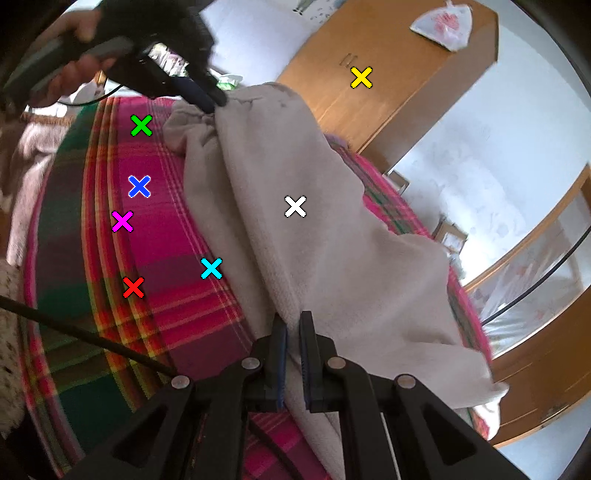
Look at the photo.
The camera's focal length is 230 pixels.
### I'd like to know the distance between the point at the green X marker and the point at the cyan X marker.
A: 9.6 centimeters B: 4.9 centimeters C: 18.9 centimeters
C

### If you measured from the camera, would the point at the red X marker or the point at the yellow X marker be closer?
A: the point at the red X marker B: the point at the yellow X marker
A

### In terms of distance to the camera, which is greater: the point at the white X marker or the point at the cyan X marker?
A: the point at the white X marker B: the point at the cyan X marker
A

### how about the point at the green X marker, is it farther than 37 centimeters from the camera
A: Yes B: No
B

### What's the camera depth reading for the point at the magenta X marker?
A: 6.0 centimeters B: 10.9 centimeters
B

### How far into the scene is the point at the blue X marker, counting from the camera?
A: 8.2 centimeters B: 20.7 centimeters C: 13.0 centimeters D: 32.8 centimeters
C

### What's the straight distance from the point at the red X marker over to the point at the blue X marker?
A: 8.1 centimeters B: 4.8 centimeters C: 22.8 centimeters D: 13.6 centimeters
A

